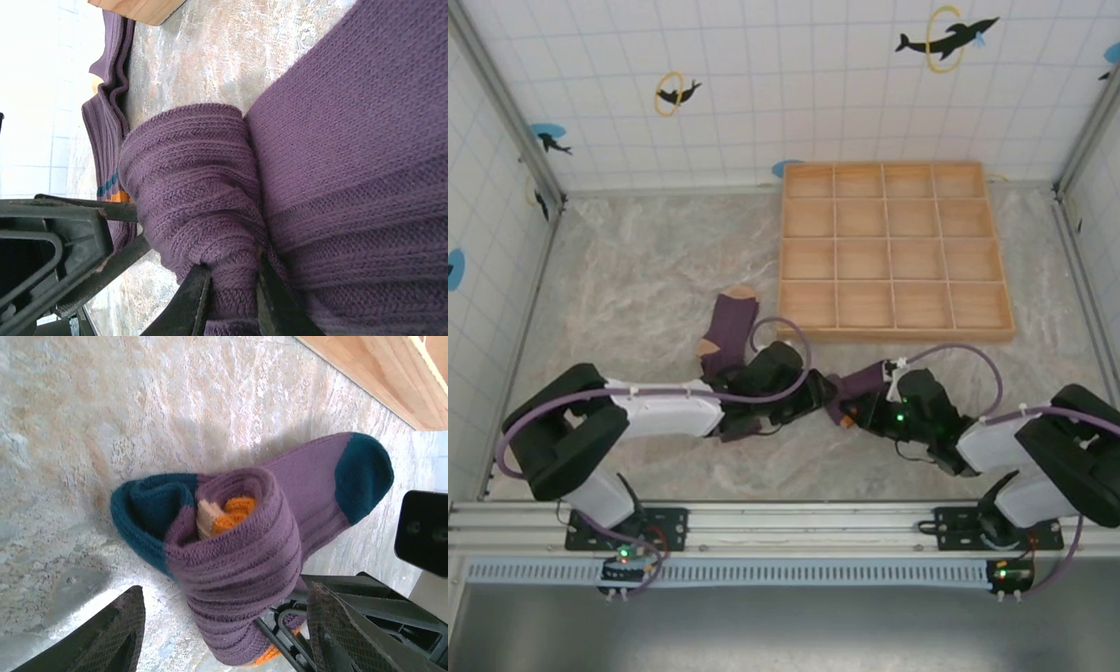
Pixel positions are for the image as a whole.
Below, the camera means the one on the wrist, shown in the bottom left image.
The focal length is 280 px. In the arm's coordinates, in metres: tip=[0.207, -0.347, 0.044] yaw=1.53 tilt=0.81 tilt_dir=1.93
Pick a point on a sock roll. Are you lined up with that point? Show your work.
Sock roll: pixel (238, 546)
Where the gripper would land if lowered vertically: (220, 596)
Error right in the picture ≈ 0.002 m
Error up in the picture ≈ 0.020 m
Picture right, in the arm's axes = (cos(yaw), sin(yaw)) = (cos(1.53), sin(1.53)) = (0.041, 0.999)
Picture up, in the arm's axes = (-sin(yaw), cos(yaw)) = (-0.999, 0.041)
Move = error right × picture right + error up × picture up = 0.002 × (0.041, 0.999) + 0.020 × (-0.999, 0.041) = (-0.020, 0.003) m
New position = tip + move = (0.207, -0.347) + (-0.020, 0.003) = (0.187, -0.344) m
Length of the move = √((-0.020)² + 0.003²) = 0.02022 m
Lined up (within 0.02 m)? 0.02022 ≥ 0.02, so no
